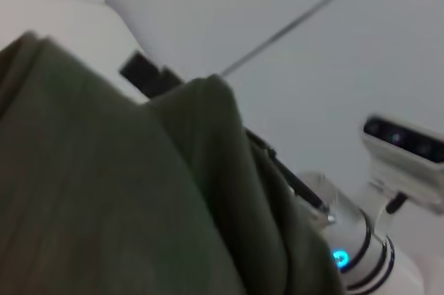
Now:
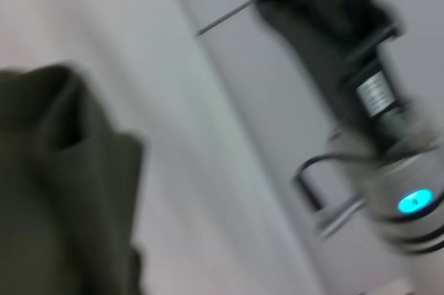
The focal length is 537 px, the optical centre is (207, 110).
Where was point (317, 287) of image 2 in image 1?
out of view
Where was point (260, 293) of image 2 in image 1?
out of view
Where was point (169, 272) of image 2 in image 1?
out of view
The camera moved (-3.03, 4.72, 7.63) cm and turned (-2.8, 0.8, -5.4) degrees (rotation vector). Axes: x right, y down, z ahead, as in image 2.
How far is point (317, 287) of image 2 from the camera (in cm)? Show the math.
Match in image 1: out of view, so can't triangulate
Depth by eye ≈ 65.6 cm
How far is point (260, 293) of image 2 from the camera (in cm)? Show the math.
Match in image 1: out of view, so can't triangulate
Depth by eye ≈ 48.5 cm
